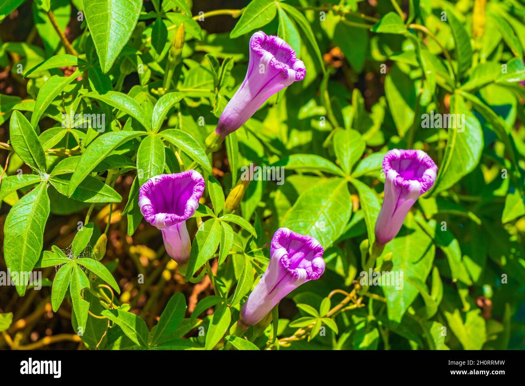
So how long's the green leaf seen at column 26, row 233? Reply in plain English. Estimated 4.5 cm.
How far from the camera would you say the green leaf seen at column 26, row 233 is? Reply in plain English. The camera is 31.4 cm from the green leaf seen at column 26, row 233.
What's the physical length of the flower tube seen at column 259, row 82? Reply in plain English. It measures roughly 5.7 cm.
What width must the gripper clear to close on the ruffled flower edge seen at column 171, row 216? Reply in plain English. My estimate is 2.8 cm.
What's the distance from my viewpoint to the flower tube seen at column 259, row 82? Reply in plain English. Somewhere near 33.2 cm.
